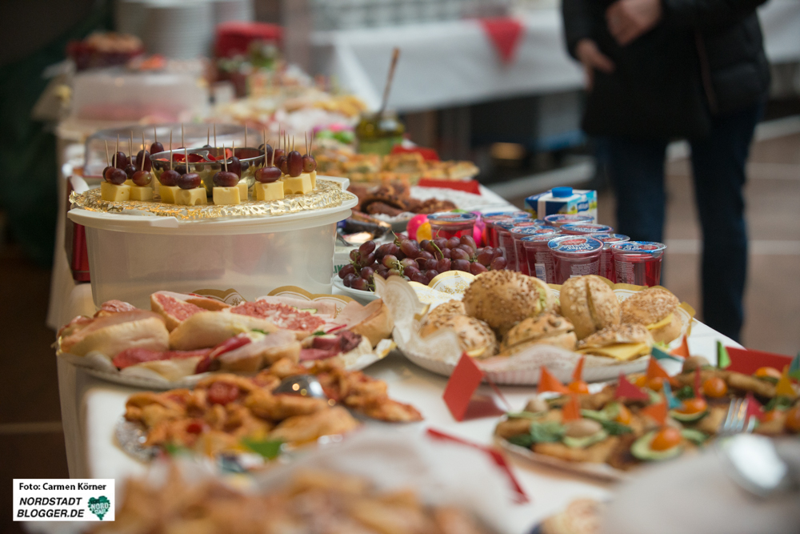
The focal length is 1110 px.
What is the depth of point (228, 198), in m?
1.323
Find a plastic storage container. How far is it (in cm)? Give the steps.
Pixel: (209, 252)
Edge pixels: (89, 257), (331, 250)
Apparent size = sqrt((331 - 89)^2 + (257 - 250)^2) = 242 px
Actual size: about 29.3 cm
Distance from the camera = focal length * actual size / apparent size = 1110 * 29.3 / 242 = 134.4 cm
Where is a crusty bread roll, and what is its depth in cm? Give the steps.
Pixel: (214, 329)
Edge pixels: (170, 337), (271, 323)
Apparent size = sqrt((271 - 170)^2 + (337 - 323)^2) = 102 px
Actual size: about 11.0 cm
Distance from the camera = focal length * actual size / apparent size = 1110 * 11.0 / 102 = 119.7 cm
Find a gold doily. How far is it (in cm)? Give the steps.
Pixel: (209, 212)
Edge pixels: (74, 205), (353, 195)
Apparent size = sqrt((353 - 74)^2 + (205 - 195)^2) = 279 px
Actual size: about 33.4 cm
Distance from the camera = focal length * actual size / apparent size = 1110 * 33.4 / 279 = 132.9 cm
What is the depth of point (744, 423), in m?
1.007
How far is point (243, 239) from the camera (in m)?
1.328
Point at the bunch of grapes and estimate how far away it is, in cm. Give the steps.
Pixel: (418, 261)
Edge pixels: (339, 271), (501, 253)
Apparent size = sqrt((501 - 339)^2 + (271 - 253)^2) = 163 px
Actual size: about 21.0 cm
Distance from the camera = focal length * actual size / apparent size = 1110 * 21.0 / 163 = 143.0 cm
